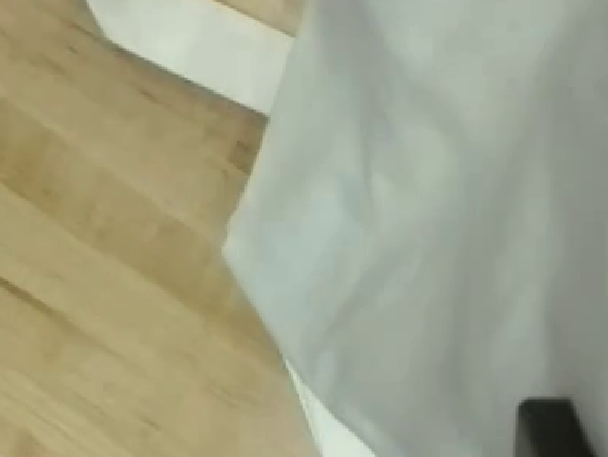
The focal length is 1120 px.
Need depth of the spot at (124, 450) from the camera. Measure in inches. Digits only. Answer: 15.9
Estimate how far from the lens the spot at (222, 365) is. Measure in inches. Digits only. Answer: 15.1
What's the range from the camera to the spot at (135, 55)? Measure in inches. Digits only. Answer: 14.3
